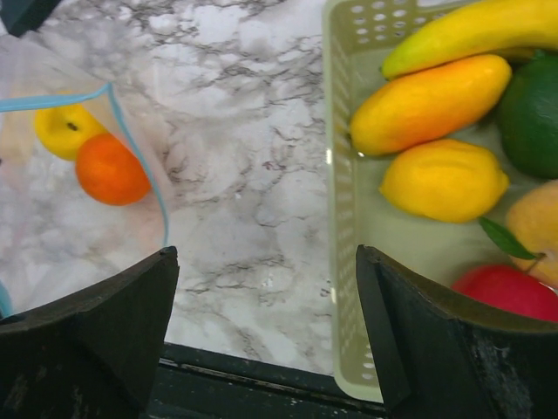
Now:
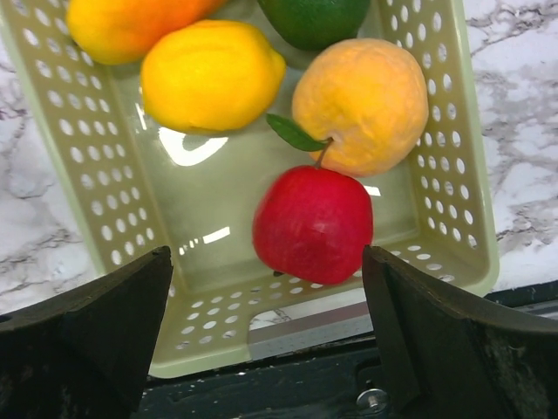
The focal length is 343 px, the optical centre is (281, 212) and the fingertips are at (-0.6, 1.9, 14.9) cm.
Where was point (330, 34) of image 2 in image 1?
out of view
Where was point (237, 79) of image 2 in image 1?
[471, 190]
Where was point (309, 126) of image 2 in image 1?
[524, 239]
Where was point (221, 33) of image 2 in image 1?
[468, 156]
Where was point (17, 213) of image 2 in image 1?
[254, 234]
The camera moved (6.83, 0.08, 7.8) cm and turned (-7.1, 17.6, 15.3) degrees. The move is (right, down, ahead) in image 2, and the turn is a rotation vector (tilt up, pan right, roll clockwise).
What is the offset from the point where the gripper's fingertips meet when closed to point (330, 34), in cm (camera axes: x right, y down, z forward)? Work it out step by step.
In image 1: out of view, so can't triangulate
Depth ≈ 18.8 cm
Right of the camera = (x - centre x) × depth / focal length = (330 - 281) × 18.8 / 343 = 2.7 cm
Down from the camera = (y - centre y) × depth / focal length = (34 - 212) × 18.8 / 343 = -9.8 cm
Offset = (right, down, depth) - fingertips = (2.7, -9.8, 18.8) - (-0.6, 1.9, 14.9) = (3.3, -11.7, 3.9) cm
Between the fingers? no
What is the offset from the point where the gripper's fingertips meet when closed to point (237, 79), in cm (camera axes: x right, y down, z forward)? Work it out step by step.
In image 1: (471, 190)
Lens distortion: small
With the camera's turn undone = (471, 190) rotated by (7.1, -17.6, -15.3) degrees = (337, 119)
Shift in x = 337 - 237 = 100 px
Pixels from centre = 337 - 281 = 56 px
Depth = (focal length × move right - pixels from centre × move ahead) / shift = (343 × 6.83 - 56 × 7.8) / 100 = (2342.69 - 436.8) / 100 = 1905.89 / 100 = 19.1 cm
Right of the camera = (x - centre x) × depth / focal length = (237 - 281) × 19.1 / 343 = -2.5 cm
Down from the camera = (y - centre y) × depth / focal length = (79 - 212) × 19.1 / 343 = -7.4 cm
Offset = (right, down, depth) - fingertips = (-2.5, -7.4, 19.1) - (-0.6, 1.9, 14.9) = (-1.9, -9.3, 4.2) cm
Between the fingers? no
